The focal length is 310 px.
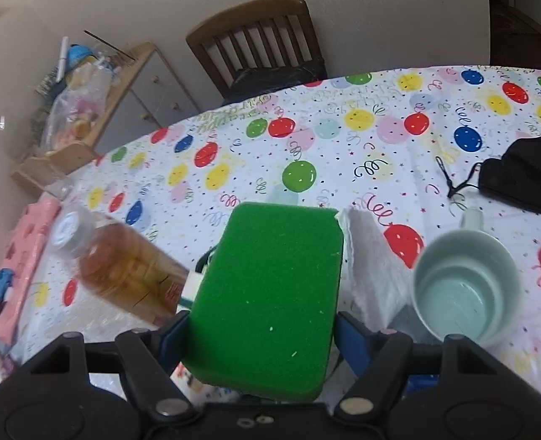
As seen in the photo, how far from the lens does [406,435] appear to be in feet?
0.151

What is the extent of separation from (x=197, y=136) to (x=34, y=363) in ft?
1.578

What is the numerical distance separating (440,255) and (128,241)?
0.759 ft

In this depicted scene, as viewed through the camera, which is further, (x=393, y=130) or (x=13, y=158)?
(x=13, y=158)

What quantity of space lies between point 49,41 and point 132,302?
1216 millimetres

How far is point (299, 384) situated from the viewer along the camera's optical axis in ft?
0.364

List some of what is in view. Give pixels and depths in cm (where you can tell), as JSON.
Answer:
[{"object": "green sponge", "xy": [273, 293], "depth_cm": 13.5}, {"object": "white cloth", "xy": [373, 259]}, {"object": "pale green mug", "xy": [468, 285], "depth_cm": 22.3}, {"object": "black face mask", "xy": [532, 175], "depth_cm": 24.4}, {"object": "balloon tablecloth", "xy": [356, 125], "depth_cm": 38.8}]

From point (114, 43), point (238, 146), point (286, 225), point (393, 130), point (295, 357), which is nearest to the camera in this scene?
point (295, 357)

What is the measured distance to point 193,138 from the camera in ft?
1.667

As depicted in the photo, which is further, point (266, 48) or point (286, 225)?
point (266, 48)

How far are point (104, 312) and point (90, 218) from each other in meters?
0.232

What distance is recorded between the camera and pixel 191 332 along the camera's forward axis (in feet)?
0.420

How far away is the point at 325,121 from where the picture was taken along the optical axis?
1.347ft

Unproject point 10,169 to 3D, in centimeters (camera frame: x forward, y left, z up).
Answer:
(67.8, 76.2, 16.8)

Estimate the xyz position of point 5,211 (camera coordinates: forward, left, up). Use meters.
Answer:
(0.653, 0.751, 0.041)

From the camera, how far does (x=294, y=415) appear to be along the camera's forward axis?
0.057 metres

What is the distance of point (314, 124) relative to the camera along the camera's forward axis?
0.415m

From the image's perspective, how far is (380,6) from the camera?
84.6 centimetres
